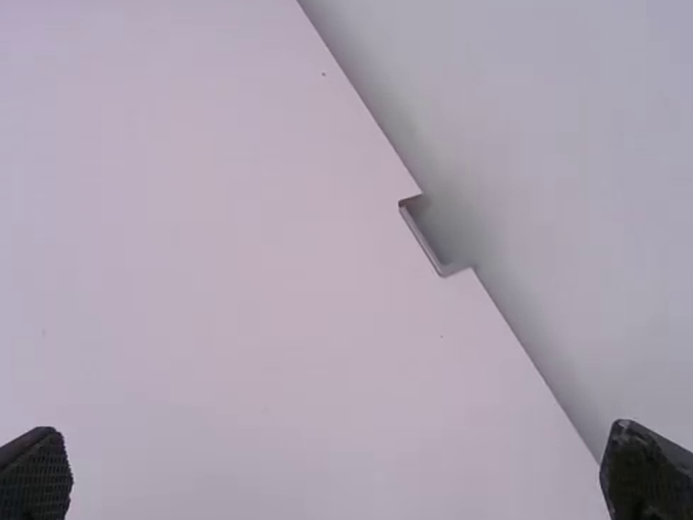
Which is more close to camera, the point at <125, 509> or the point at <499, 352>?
The point at <125, 509>.
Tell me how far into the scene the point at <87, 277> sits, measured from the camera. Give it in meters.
Its depth is about 0.284 meters.
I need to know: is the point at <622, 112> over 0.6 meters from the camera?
Nope.
